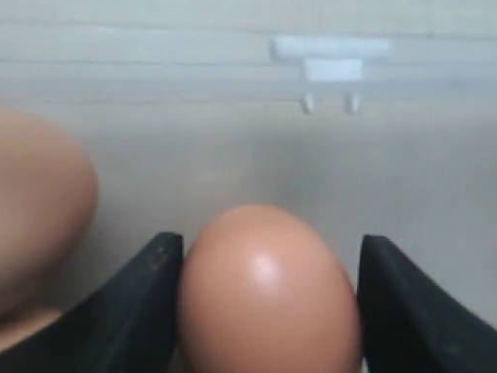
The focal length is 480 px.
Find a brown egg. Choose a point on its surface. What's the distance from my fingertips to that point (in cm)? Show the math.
Where the fingertips would meet: at (274, 267), depth ≈ 12.0 cm
Brown egg: at (270, 322), depth ≈ 9.2 cm
Ahead = object depth − fingertip depth = 9.2 − 12.0 = -2.8 cm
Right of the fingertips ≈ -0.1 cm
Down from the fingertips ≈ 0.3 cm
Total distance = √(ahead² + right² + down²) = √((-2.8)² + (-0.1)² + 0.3²) = 2.8 cm
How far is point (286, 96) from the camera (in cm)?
14.3
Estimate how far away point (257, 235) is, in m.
0.102
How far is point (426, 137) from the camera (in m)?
0.158
